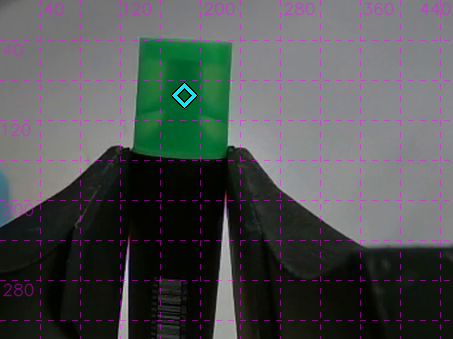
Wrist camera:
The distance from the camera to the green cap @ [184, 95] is 5.3 in.
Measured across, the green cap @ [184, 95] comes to 1.0 in.
